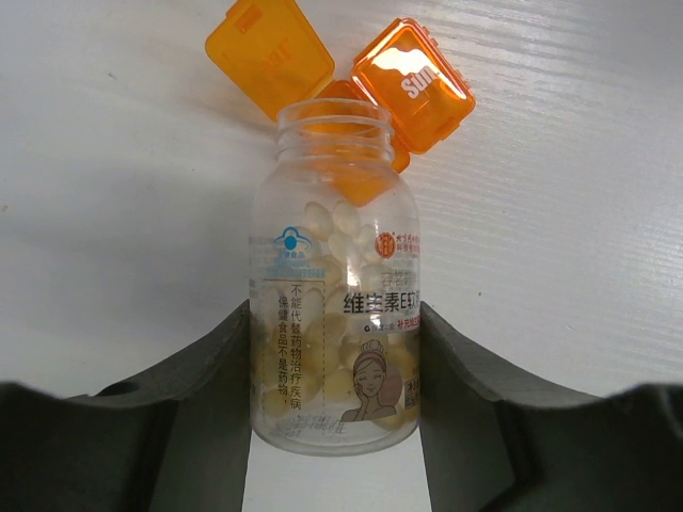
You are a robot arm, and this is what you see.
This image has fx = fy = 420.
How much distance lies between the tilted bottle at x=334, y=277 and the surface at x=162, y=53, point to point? 0.125 meters.
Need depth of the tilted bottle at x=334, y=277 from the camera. 0.108 meters.
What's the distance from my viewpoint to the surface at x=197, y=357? 0.096 meters.
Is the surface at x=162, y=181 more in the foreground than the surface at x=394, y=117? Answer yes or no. No.
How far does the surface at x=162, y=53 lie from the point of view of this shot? 0.164 meters.
